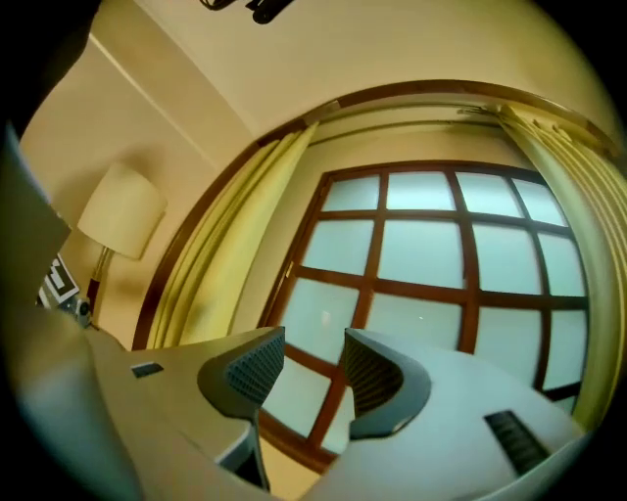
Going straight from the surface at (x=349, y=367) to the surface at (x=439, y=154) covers 0.90 m.
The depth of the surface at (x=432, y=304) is 0.30 m.
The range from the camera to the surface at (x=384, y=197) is 0.53 m.
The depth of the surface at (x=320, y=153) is 0.97 m.
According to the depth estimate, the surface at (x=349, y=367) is 0.08 m from the camera.
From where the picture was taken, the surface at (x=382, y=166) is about 0.63 m away.
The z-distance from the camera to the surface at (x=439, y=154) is 0.51 m.
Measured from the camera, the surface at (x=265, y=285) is 0.57 m away.
